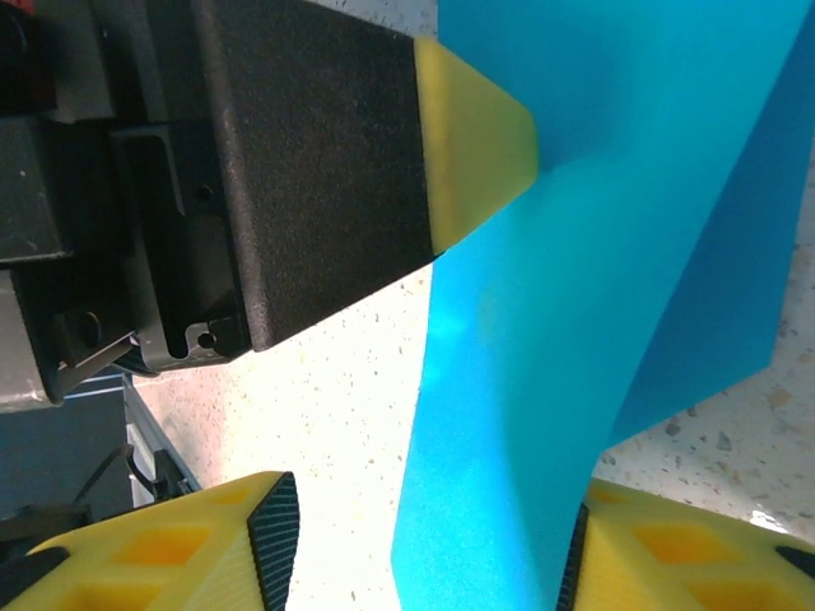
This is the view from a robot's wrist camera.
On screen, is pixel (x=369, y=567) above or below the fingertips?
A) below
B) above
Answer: A
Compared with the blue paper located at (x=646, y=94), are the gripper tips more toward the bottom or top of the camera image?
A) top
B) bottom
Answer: B
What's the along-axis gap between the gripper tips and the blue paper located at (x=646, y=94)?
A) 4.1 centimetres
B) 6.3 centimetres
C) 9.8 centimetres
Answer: A
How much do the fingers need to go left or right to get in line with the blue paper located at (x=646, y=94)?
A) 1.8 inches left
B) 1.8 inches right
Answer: B
